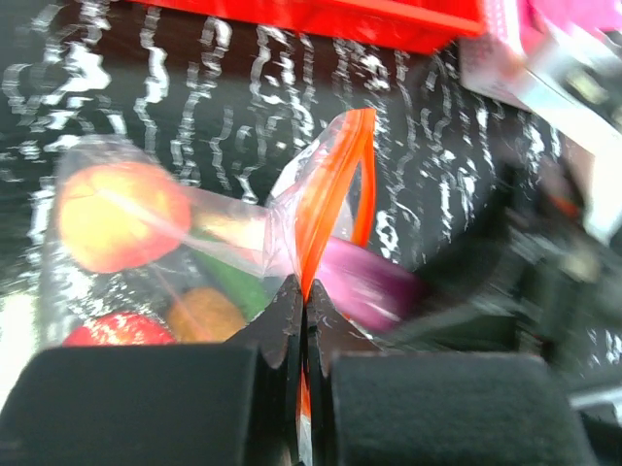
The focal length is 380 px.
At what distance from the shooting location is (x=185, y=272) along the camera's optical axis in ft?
1.04

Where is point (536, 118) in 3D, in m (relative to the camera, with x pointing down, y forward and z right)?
(-0.188, 0.599, 0.359)

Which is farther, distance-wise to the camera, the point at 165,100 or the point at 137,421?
the point at 165,100

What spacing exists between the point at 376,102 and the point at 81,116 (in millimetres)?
304

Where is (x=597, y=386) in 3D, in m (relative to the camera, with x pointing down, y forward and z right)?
(0.231, 0.575, 0.437)

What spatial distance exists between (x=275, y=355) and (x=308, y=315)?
3.3 cm

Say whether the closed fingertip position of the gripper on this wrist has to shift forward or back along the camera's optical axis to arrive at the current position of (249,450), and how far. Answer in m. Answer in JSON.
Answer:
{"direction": "back", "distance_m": 0.114}

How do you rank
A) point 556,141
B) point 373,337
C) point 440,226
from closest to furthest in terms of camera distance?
point 373,337 → point 440,226 → point 556,141

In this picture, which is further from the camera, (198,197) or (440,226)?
(440,226)

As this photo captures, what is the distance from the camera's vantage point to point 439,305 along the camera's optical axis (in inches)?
7.61

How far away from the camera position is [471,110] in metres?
0.53

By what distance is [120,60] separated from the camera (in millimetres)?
316

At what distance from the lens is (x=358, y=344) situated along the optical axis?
0.273 ft

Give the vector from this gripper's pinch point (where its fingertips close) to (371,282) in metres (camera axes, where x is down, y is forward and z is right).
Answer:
(0.007, 0.064, 0.035)

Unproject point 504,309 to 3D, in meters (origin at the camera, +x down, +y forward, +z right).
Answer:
(0.032, 0.164, 0.084)

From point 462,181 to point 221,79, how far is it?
0.32 metres

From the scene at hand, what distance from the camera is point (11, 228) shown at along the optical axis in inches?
10.45

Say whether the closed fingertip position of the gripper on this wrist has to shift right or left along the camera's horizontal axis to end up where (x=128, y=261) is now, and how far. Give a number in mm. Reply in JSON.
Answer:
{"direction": "left", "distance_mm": 143}

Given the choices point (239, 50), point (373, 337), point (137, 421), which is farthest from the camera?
point (239, 50)

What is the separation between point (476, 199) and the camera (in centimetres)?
50.1

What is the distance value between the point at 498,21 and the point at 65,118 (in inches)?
18.04

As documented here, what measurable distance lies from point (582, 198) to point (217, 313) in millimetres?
270

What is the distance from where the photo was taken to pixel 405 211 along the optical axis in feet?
1.44

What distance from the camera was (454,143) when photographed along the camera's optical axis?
0.50m

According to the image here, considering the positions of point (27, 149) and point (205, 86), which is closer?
point (27, 149)

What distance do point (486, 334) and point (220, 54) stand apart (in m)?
0.33

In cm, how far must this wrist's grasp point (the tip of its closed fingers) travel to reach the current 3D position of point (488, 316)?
8.6
